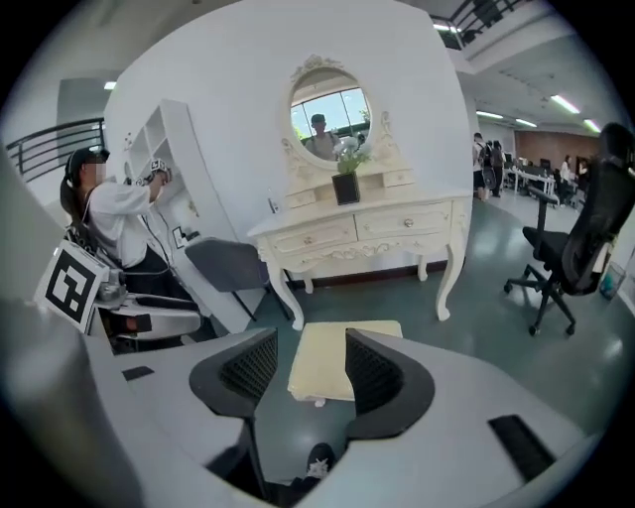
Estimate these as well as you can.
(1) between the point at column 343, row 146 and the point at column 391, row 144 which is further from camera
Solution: point at column 391, row 144
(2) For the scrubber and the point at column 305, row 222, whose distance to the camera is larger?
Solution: no scrubber visible
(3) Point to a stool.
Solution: column 322, row 360
